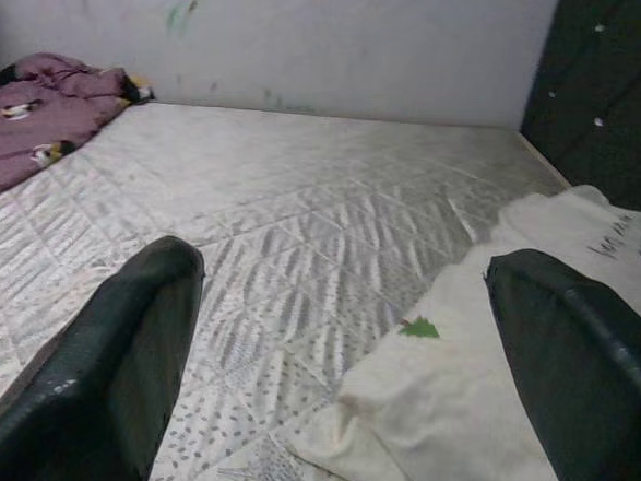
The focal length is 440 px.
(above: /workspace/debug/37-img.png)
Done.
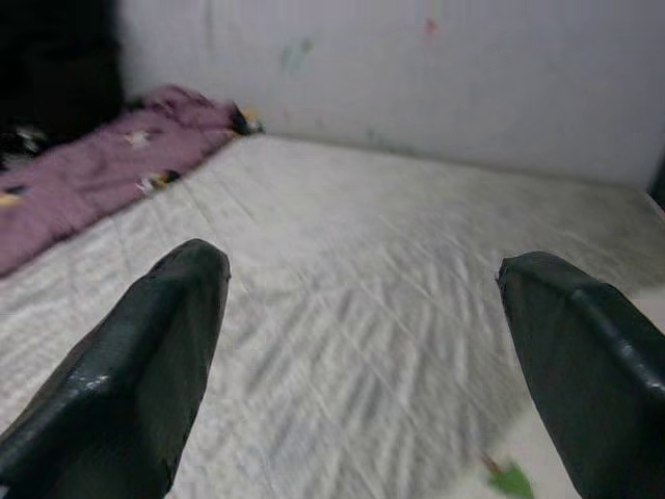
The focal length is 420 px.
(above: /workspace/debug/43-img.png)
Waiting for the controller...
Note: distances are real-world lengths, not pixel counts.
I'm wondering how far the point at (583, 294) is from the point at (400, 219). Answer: about 36.2 in
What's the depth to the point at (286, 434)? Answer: about 19.8 in
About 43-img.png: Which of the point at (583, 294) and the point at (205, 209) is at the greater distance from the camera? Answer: the point at (205, 209)
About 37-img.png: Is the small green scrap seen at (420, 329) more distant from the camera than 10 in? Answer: yes
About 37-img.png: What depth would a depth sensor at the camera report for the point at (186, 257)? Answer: about 3.5 in
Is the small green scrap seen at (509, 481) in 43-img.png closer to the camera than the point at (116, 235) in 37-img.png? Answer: yes
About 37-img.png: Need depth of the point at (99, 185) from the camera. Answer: about 37.8 in
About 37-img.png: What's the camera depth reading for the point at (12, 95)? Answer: about 51.3 in
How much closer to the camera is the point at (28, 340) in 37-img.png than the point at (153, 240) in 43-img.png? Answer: 11.1 in
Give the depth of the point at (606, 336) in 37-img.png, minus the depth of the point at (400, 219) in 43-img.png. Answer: -36.0 in
